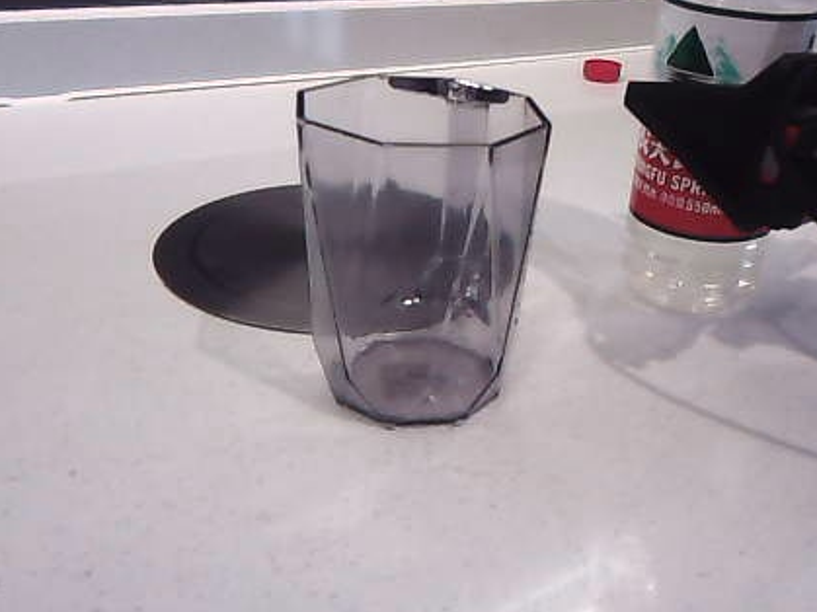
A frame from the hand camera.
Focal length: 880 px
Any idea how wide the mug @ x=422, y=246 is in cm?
7cm
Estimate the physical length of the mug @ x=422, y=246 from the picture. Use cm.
12cm
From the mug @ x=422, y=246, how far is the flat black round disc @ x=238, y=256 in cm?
17cm
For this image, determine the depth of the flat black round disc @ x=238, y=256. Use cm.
41cm
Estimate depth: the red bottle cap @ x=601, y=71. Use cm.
76cm
